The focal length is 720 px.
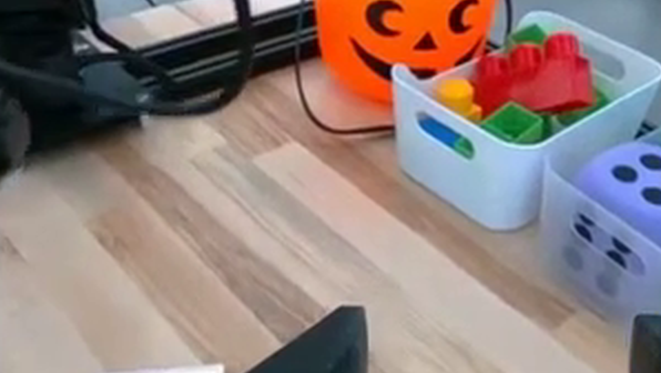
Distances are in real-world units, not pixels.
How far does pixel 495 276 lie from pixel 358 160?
161mm

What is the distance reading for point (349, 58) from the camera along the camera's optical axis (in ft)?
2.048

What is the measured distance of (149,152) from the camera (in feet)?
1.941

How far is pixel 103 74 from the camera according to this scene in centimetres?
63.4

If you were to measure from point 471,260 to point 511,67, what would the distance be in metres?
0.172

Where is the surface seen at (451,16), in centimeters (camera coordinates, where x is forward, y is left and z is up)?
(58.1, -9.9, 13.7)

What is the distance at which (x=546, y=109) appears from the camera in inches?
21.33

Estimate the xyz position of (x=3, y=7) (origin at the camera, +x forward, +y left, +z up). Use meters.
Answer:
(0.517, 0.214, 0.118)

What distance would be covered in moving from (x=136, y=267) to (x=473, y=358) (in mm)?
226

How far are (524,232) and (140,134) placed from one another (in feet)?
1.041

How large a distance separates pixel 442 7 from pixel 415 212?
0.168m

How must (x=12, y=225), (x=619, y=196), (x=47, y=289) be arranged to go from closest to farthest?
(x=619, y=196) < (x=47, y=289) < (x=12, y=225)

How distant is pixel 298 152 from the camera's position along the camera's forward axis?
1.946 feet

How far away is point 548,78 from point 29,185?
393 millimetres

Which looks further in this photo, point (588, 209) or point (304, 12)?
point (304, 12)

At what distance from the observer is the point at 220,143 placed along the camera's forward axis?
60.4 cm

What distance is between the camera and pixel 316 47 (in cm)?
71.9

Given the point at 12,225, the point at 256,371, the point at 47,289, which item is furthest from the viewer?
the point at 12,225

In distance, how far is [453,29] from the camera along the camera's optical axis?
0.589 m

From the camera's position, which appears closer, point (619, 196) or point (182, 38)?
point (619, 196)

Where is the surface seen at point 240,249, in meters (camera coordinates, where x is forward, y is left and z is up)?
(0.502, 0.059, -0.043)

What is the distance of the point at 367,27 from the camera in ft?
1.942

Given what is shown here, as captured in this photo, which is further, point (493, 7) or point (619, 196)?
point (493, 7)
